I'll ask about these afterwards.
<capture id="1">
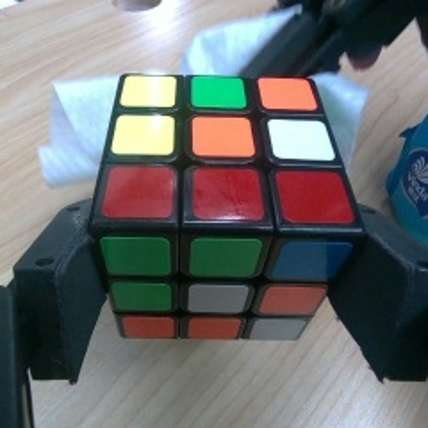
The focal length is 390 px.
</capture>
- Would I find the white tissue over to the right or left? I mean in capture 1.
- Left.
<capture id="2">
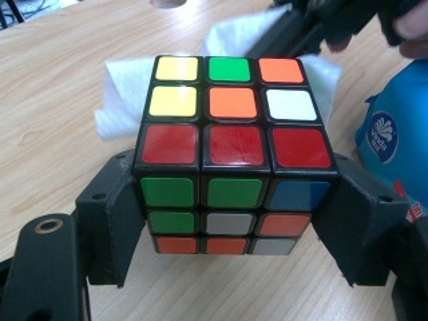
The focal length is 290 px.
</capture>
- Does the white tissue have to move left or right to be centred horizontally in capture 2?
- Right.
